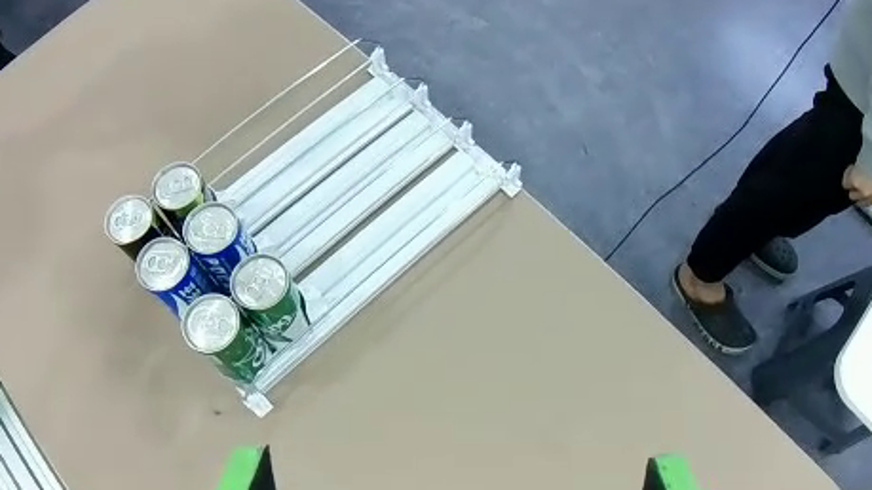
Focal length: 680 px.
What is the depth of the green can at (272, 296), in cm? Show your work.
Actual span ≈ 4.6 cm
Opposite edges: (250, 315), (291, 281)
Span in pixels = √((291 − 250)² + (315 − 281)²) = 53 px
Distance from the camera = focal length × actual span / span in pixels = 680 × 4.6 / 53 = 59.0 cm
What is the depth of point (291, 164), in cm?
76.5
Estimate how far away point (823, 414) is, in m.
1.534
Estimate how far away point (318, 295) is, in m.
0.709
